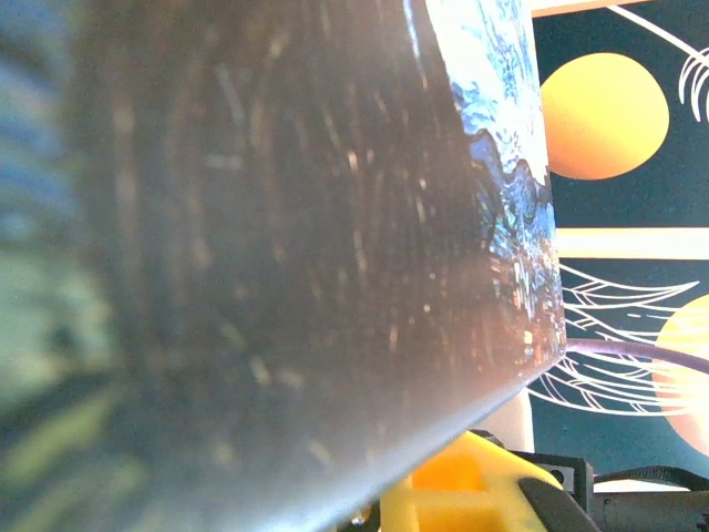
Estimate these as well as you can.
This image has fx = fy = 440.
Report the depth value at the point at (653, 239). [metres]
0.592m
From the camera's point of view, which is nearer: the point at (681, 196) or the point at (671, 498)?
the point at (671, 498)
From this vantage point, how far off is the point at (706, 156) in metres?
0.572m
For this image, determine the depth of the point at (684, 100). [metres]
0.578m
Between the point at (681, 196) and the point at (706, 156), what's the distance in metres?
0.058m
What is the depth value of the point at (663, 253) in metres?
0.589m
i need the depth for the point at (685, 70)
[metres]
0.577m
